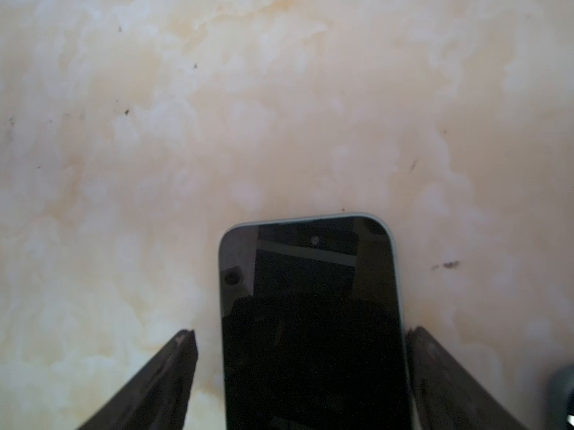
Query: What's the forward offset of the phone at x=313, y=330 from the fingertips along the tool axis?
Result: 0.007 m
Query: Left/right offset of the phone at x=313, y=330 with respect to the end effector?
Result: right: 0.005 m
